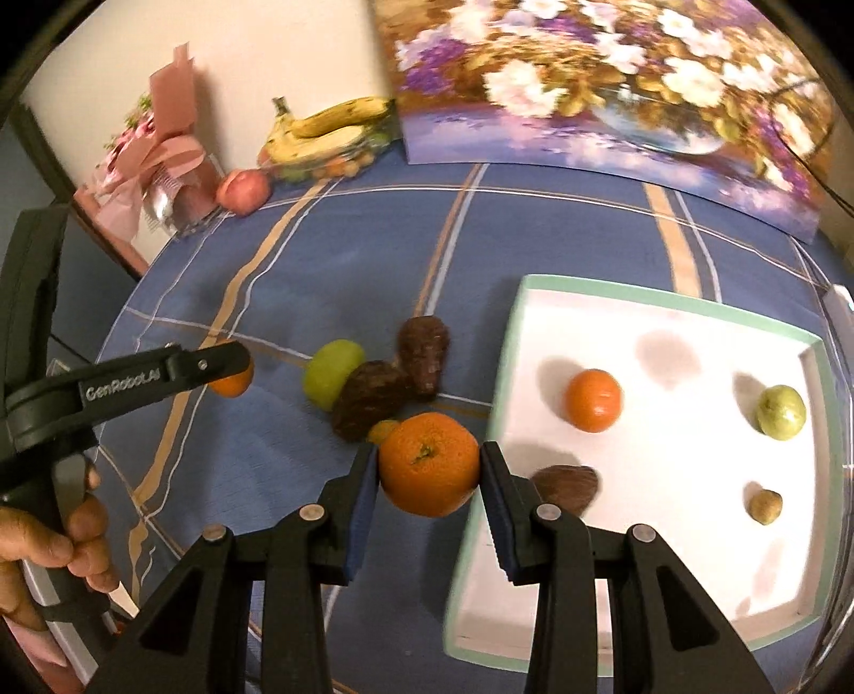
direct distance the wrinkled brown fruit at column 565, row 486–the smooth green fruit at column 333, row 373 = 15 centimetres.
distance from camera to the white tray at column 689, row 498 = 14 centimetres.
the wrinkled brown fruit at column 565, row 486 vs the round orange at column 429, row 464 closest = The round orange.
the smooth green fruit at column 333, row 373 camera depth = 20 centimetres.
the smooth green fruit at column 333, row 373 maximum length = 5 centimetres.
